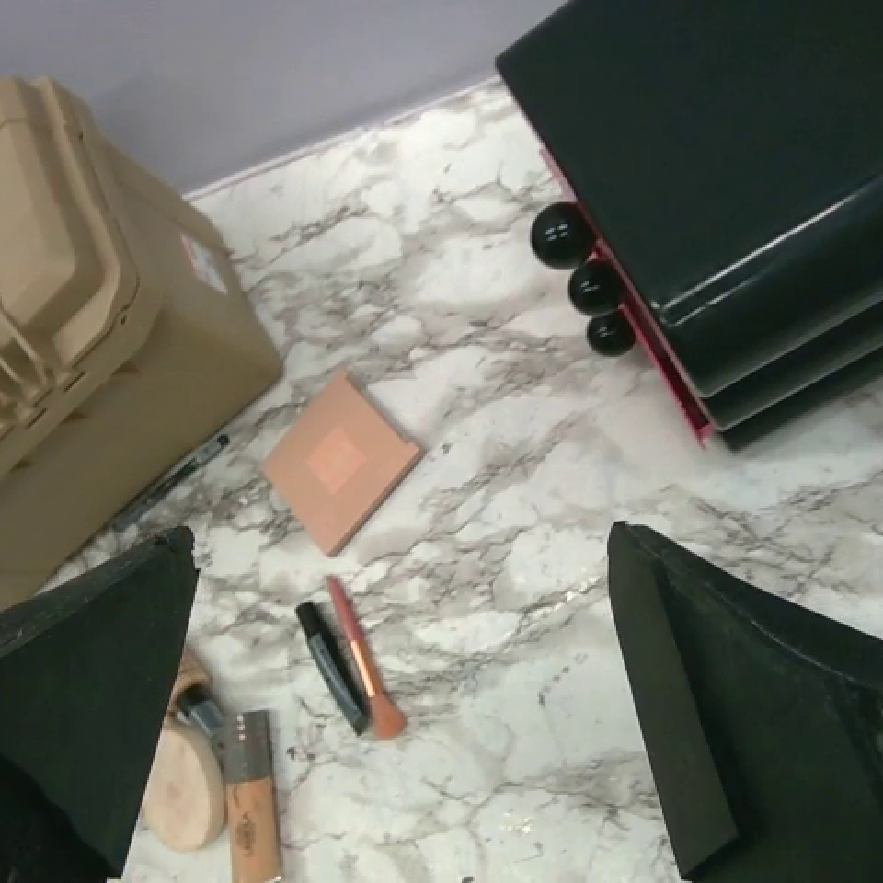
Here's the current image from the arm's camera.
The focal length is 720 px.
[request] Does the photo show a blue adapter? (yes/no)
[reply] No.
